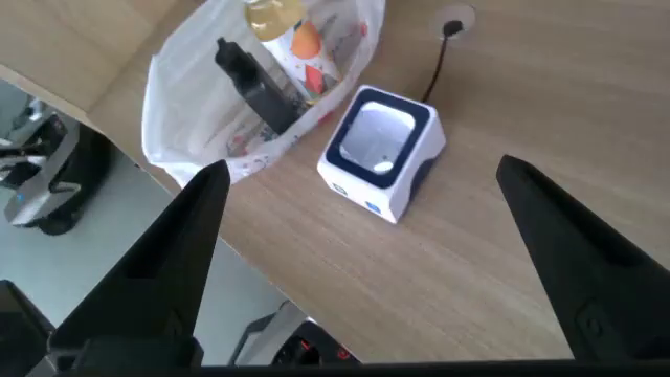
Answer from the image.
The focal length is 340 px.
[request] What's the box's width? Report lengths in cm. Round it. Leave out the unit.
[reply] 11
[request] Depth reading at the bag? Report lengths in cm. Round it. Leave out the unit.
[reply] 49
[request] what is distance of the bottle at (277, 20) to the camera
Report lengths in cm. Round it. Leave out the unit.
[reply] 37
